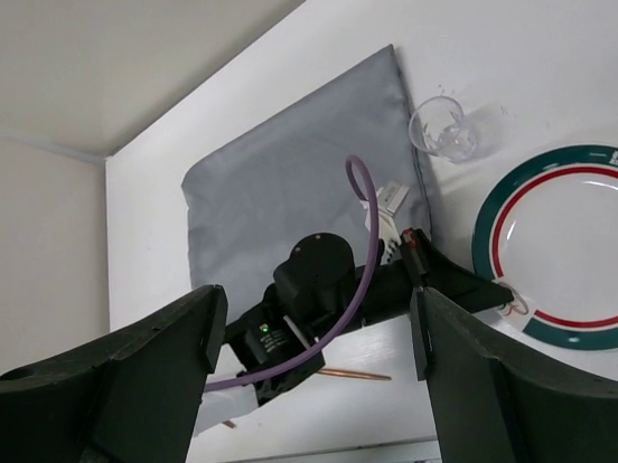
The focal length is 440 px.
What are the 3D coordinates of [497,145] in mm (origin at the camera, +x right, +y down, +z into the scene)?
(220, -100, 500)

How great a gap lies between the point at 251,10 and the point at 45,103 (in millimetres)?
457

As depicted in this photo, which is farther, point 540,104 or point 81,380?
point 540,104

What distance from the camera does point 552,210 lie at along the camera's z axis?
0.450 meters

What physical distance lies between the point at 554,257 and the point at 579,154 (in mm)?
111

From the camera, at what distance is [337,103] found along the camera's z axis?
0.658 m

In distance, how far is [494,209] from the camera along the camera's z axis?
0.486 metres

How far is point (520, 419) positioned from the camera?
2.56 inches

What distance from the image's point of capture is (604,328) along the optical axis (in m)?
0.401

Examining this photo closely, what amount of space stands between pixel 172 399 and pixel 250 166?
66.7cm

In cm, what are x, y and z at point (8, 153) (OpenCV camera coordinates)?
(-62.7, -16.2, 94.9)

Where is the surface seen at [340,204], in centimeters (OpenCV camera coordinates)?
(4.6, -3.9, 62.1)

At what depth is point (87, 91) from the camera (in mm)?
883

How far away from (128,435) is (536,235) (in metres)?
0.463

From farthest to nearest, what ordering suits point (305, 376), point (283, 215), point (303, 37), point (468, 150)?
point (303, 37)
point (283, 215)
point (468, 150)
point (305, 376)

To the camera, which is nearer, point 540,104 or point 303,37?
point 540,104

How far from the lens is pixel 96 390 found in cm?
7.8

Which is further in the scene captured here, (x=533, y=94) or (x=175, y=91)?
(x=175, y=91)

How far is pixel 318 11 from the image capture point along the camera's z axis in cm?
72.5

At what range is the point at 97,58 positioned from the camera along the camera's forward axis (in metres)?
0.808

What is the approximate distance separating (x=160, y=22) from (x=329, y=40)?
294 millimetres

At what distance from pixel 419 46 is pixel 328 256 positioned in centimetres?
36.7

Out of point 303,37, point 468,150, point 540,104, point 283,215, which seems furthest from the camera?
point 303,37
